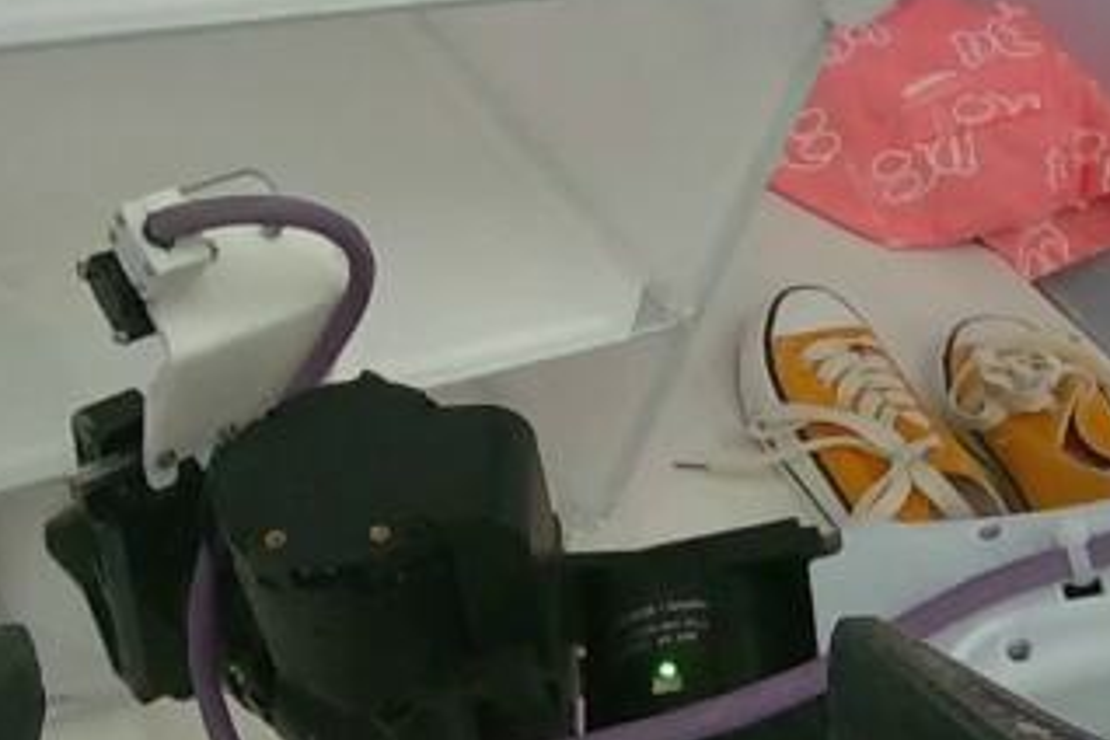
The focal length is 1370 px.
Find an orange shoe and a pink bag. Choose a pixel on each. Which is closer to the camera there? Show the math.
Orange shoe: pixel (832, 410), depth ≈ 71.5 cm
Pink bag: pixel (951, 130), depth ≈ 88.4 cm
Comparison: 71.5 < 88.4
Answer: orange shoe
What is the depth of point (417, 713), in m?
0.305
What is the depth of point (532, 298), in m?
0.551
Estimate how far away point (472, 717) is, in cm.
30.8
